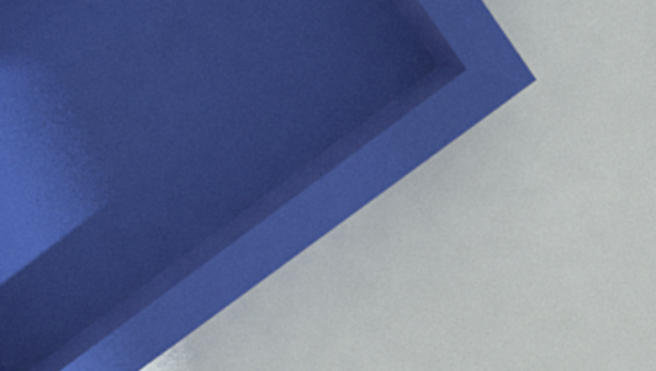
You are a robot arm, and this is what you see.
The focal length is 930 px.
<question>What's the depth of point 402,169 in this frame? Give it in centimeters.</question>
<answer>It's 12.5 cm away.</answer>
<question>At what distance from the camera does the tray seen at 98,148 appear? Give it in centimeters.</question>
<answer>The tray seen at 98,148 sits about 14.4 cm away.</answer>
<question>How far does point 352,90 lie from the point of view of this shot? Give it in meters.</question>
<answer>Somewhere near 0.145 m.</answer>
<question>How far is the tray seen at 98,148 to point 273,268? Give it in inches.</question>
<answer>It's about 1.5 in.</answer>
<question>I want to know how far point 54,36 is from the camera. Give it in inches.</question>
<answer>5.5 in.</answer>
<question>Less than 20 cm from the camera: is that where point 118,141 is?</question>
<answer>Yes.</answer>
